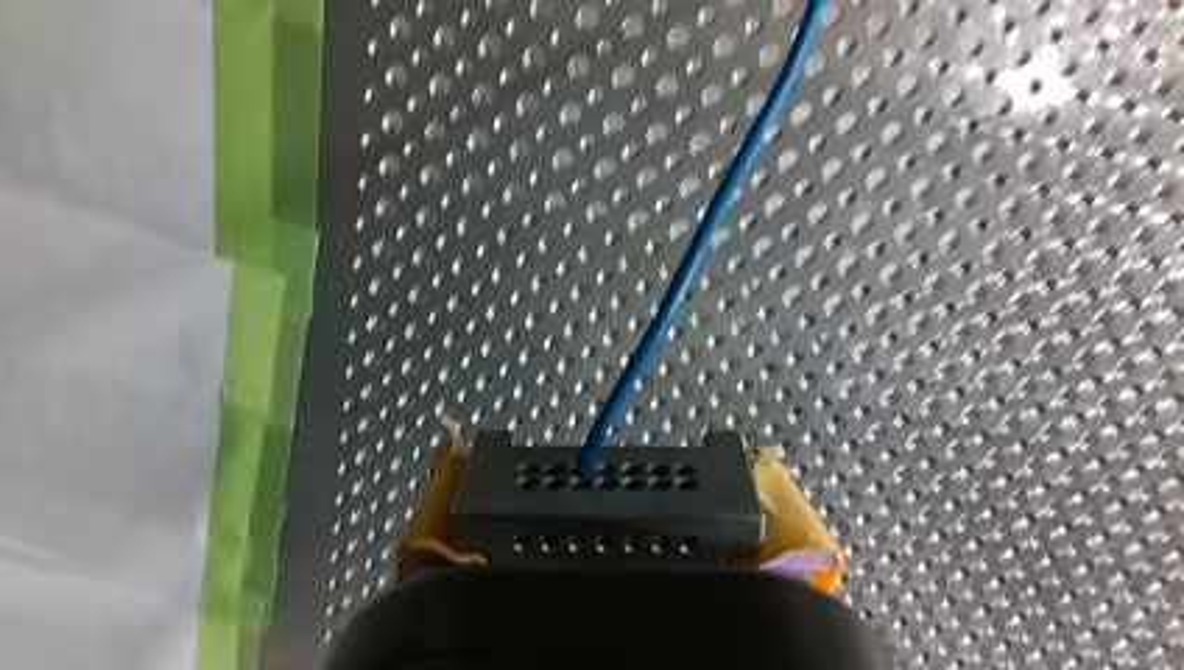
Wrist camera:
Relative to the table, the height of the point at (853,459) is 0.000 m.
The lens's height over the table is 0.387 m.
